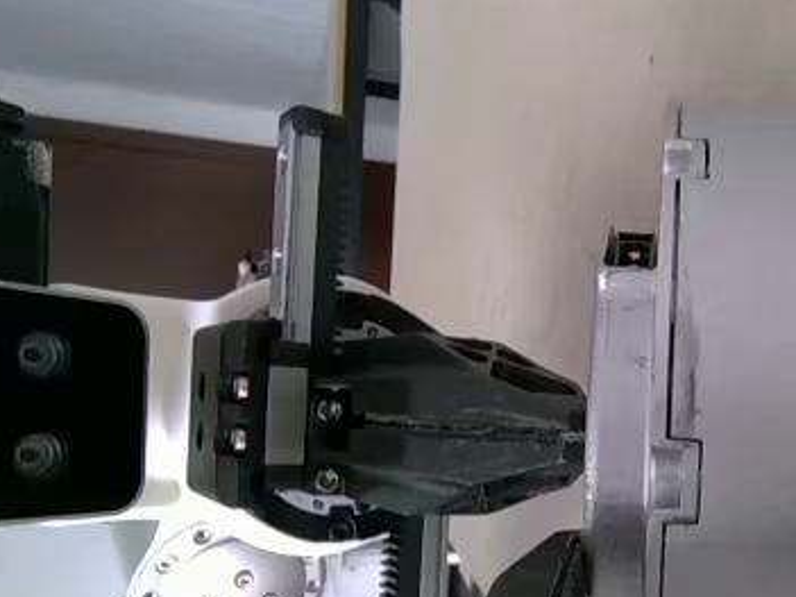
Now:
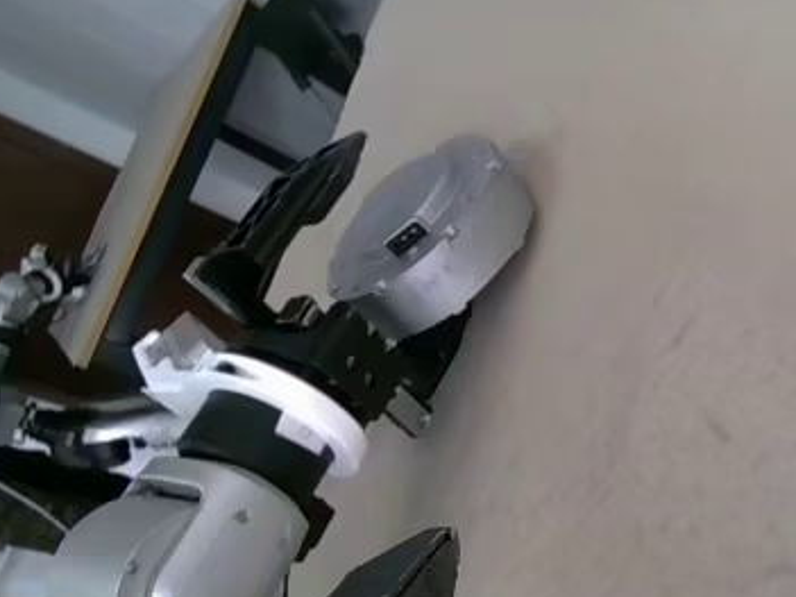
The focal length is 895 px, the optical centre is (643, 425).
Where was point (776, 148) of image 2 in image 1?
out of view
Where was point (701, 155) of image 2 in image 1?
out of view
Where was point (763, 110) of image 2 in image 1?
out of view
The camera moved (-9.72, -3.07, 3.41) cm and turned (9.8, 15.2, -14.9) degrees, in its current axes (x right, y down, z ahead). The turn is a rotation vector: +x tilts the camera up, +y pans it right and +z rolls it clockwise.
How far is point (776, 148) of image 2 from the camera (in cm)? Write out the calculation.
Match in image 1: out of view, so can't triangulate
Estimated depth ≈ 25.2 cm
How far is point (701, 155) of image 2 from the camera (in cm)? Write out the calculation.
Match in image 1: out of view, so can't triangulate
Estimated depth ≈ 28.0 cm
